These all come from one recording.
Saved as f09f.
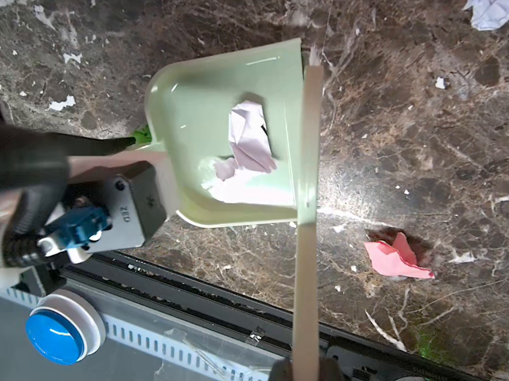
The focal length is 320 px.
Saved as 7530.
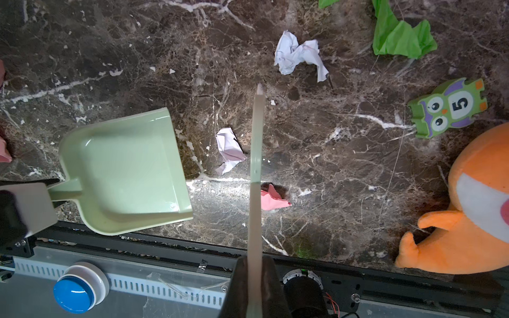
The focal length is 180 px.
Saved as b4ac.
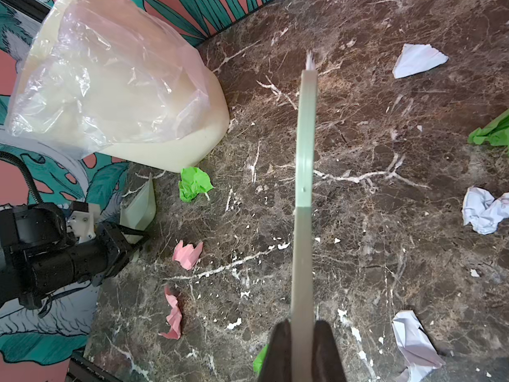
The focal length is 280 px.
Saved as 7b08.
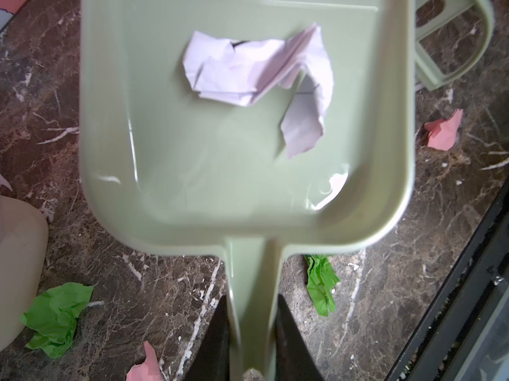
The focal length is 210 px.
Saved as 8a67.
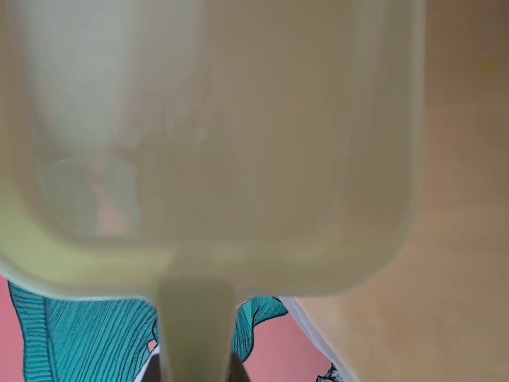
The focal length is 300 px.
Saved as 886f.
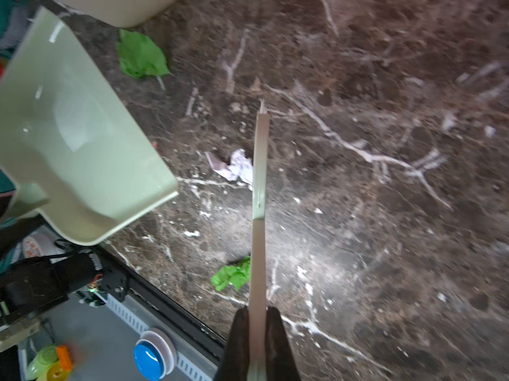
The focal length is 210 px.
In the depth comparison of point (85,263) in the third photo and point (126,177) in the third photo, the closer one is point (85,263) in the third photo.
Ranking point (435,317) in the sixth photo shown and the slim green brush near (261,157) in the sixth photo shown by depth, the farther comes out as point (435,317) in the sixth photo shown.
